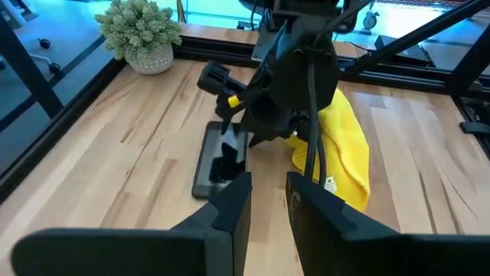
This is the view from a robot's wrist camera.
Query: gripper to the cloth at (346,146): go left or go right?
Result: Right.
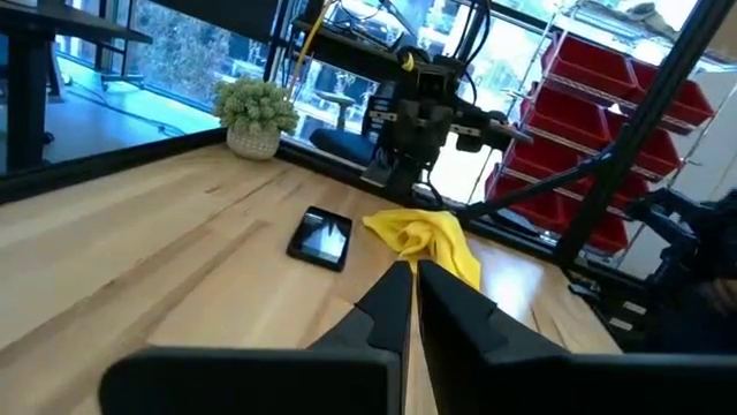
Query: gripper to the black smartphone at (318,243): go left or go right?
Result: Left.
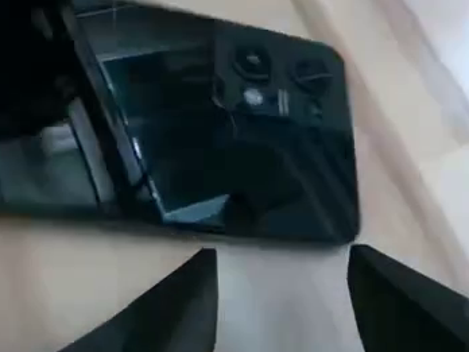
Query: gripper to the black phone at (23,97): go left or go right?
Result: Left.
